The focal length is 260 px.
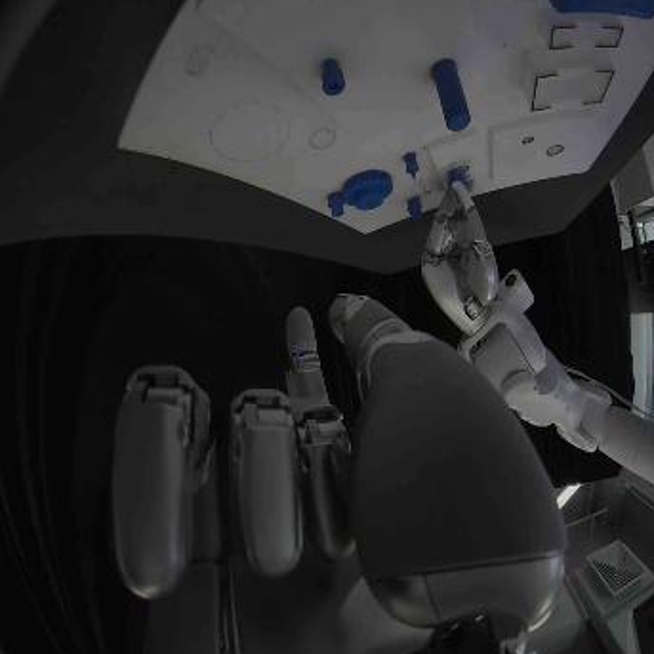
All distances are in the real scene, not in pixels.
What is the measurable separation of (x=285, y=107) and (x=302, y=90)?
3.3cm

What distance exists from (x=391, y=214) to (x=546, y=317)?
4.366 feet

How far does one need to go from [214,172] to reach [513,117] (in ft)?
0.934

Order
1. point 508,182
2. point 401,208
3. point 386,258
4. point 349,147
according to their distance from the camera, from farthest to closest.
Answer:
point 386,258 > point 401,208 > point 508,182 > point 349,147

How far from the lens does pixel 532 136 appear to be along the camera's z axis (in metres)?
0.185

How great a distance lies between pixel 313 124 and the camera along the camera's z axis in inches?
7.57

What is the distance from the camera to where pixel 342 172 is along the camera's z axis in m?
0.266

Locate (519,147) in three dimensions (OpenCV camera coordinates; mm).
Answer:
(203, -169, 209)

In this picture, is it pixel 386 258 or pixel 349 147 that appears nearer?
pixel 349 147

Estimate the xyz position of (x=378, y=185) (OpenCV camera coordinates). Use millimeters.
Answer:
(56, -131, 276)

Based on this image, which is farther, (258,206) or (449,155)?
(258,206)

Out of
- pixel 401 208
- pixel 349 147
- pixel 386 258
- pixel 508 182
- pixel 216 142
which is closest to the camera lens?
pixel 216 142

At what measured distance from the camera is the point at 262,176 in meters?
0.245

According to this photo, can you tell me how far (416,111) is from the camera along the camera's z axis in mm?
167

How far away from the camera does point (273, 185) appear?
265 mm

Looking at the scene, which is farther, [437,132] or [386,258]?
[386,258]

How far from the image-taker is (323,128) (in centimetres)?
19.8

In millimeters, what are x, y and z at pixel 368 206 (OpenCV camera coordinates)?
(50, -122, 308)

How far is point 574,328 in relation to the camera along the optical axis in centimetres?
98.9

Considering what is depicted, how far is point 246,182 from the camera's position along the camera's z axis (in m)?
0.247

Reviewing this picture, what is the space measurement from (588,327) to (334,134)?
1.593m

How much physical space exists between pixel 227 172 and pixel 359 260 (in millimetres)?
452

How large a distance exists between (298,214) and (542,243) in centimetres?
150.3
